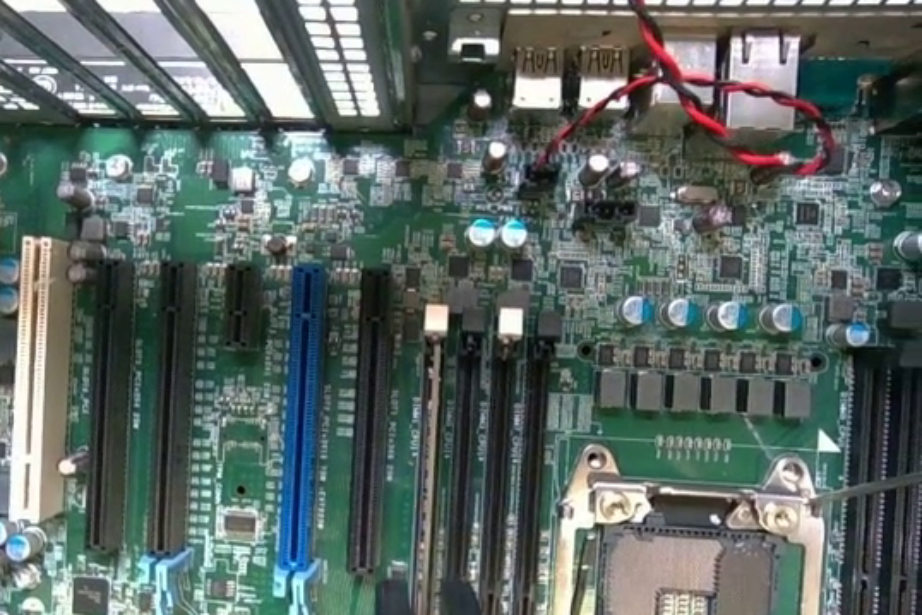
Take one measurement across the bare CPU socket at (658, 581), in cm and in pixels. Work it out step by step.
True size ≈ 7.8 cm
Endpoints: (553, 575), (822, 591)
Size in pixels = √((822 - 553)² + (591 - 575)²) = 269 px
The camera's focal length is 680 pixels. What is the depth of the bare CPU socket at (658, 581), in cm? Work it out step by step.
Depth = focal length × true size / size in pixels = 680 × 7.8 / 269 = 19.7 cm
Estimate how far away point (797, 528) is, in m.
0.195
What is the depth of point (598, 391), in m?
0.197
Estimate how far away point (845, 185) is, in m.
0.195
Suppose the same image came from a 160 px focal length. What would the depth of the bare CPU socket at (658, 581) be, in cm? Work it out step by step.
Depth = focal length × true size / size in pixels = 160 × 7.8 / 269 = 4.6 cm
